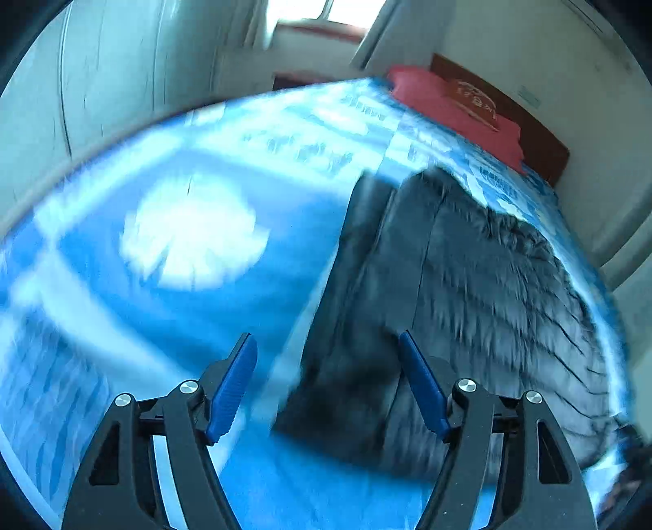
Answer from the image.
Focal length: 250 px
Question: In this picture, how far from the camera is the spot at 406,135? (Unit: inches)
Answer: 22.9 in

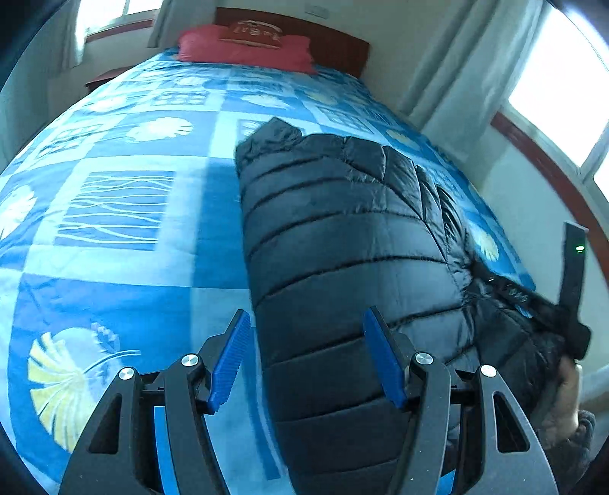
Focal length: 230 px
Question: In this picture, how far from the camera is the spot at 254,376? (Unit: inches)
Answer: 6.9 in

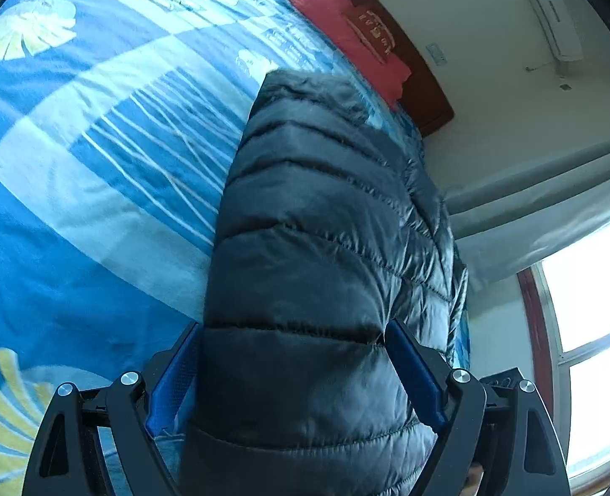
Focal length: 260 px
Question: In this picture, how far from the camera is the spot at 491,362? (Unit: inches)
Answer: 26.4 in

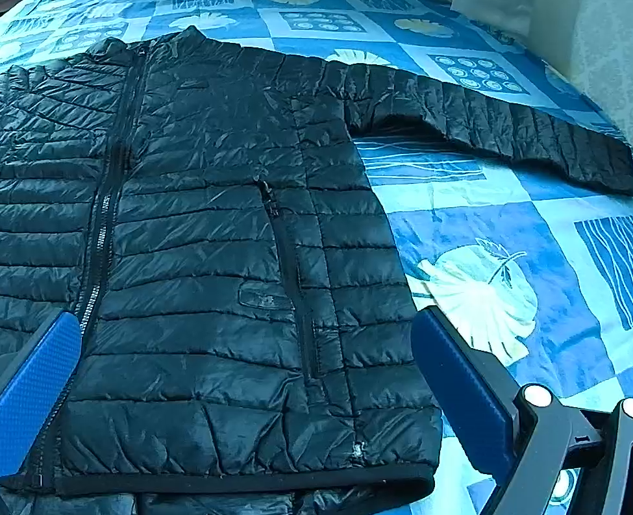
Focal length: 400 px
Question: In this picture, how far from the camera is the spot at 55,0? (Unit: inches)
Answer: 33.8 in

